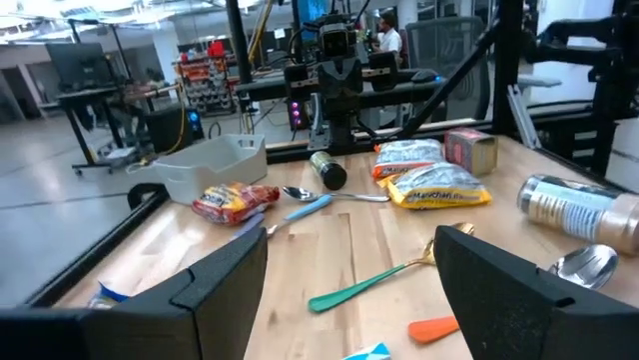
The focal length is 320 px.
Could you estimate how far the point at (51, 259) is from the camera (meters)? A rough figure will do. Roughly 2.26 meters
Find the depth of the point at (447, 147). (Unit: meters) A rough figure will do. Roughly 0.59 meters
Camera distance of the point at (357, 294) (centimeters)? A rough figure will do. Roughly 33 centimeters
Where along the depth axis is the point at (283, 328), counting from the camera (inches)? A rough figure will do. Roughly 12 inches
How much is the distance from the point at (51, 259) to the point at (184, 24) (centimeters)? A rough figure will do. Roughly 379 centimeters
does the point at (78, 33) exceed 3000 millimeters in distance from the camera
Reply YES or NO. YES
